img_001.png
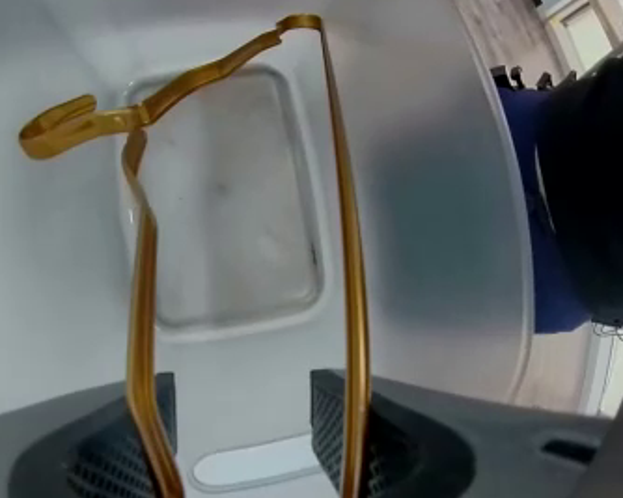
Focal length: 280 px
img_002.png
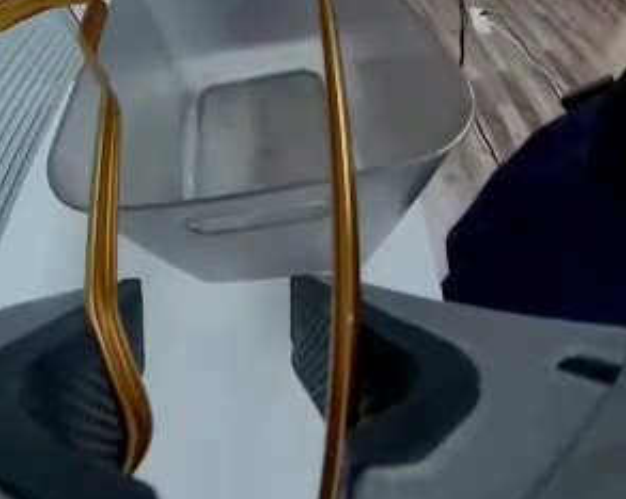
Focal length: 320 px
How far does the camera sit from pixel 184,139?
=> About 16.7 inches
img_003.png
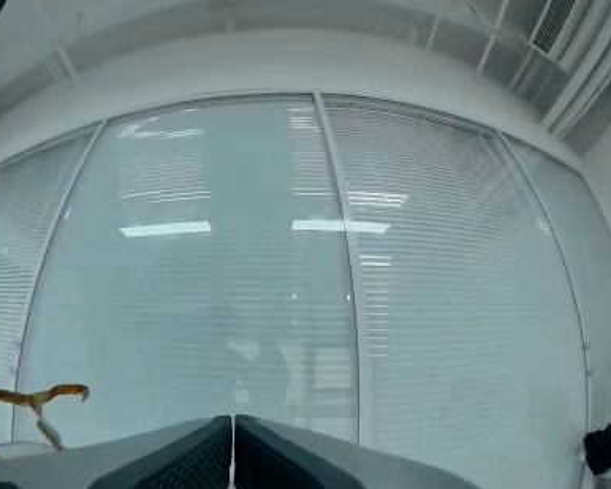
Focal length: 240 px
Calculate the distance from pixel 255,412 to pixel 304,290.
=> About 13.4 inches
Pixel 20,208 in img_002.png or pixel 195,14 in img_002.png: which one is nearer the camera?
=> Pixel 195,14 in img_002.png
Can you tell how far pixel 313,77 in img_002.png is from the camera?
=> About 18.9 inches
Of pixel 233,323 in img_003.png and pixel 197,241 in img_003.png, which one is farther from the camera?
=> Pixel 197,241 in img_003.png
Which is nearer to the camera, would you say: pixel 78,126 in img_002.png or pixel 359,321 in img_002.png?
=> Pixel 359,321 in img_002.png
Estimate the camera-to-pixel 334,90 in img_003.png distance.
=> About 46.1 inches
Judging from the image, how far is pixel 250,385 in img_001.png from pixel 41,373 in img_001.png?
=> About 11.6 inches
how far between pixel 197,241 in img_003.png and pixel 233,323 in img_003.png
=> About 11.2 inches
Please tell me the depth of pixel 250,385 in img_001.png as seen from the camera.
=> About 13.5 inches
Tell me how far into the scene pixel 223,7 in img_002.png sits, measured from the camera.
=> About 13.9 inches
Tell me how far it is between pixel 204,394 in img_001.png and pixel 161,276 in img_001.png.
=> About 6.5 inches
